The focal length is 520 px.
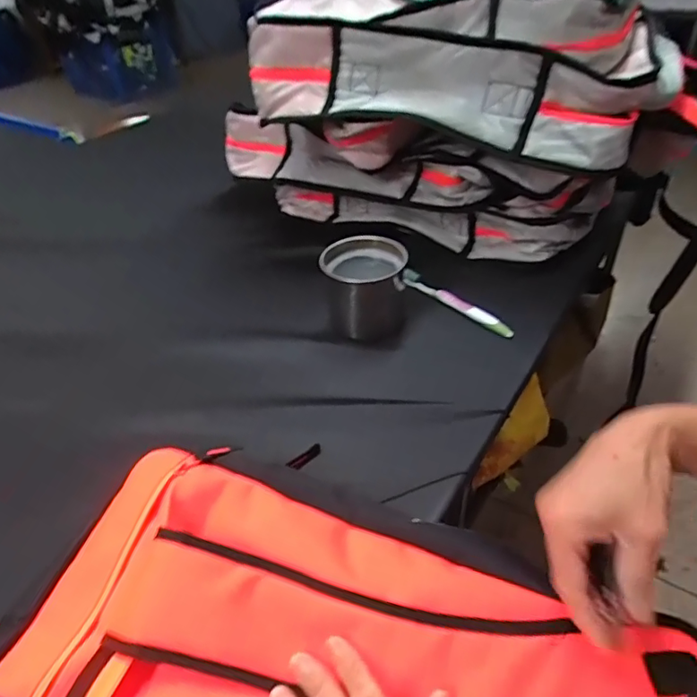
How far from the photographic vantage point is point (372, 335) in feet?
2.124

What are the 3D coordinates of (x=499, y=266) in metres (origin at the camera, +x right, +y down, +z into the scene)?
(0.217, -0.118, 0.753)

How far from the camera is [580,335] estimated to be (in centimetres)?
103.4

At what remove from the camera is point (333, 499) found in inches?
17.57

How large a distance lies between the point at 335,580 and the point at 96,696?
170 millimetres

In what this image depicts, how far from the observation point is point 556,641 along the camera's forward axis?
35.7 centimetres

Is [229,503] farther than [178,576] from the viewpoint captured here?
Yes

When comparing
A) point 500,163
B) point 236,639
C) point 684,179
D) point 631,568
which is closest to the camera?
point 631,568

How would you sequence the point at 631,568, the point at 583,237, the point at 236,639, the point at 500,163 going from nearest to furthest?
the point at 631,568 → the point at 236,639 → the point at 500,163 → the point at 583,237

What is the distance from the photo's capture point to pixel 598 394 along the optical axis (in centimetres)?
146.8

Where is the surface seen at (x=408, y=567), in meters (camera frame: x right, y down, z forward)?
(0.045, 0.167, 0.400)

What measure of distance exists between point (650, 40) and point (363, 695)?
810 mm

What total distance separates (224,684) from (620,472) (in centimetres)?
29.6

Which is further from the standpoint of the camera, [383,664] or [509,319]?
[509,319]

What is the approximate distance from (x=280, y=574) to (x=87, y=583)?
0.143 meters

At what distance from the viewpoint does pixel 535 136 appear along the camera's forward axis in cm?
62.4

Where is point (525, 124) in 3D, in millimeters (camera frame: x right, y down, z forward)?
(212, -267, 628)

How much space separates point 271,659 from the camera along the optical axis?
0.359 m

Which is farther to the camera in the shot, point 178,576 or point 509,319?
point 509,319

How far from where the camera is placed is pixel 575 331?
0.992m

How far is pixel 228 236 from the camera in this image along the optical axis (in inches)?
33.87

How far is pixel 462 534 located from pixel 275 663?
17.3 centimetres

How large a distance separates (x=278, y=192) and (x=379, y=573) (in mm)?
677
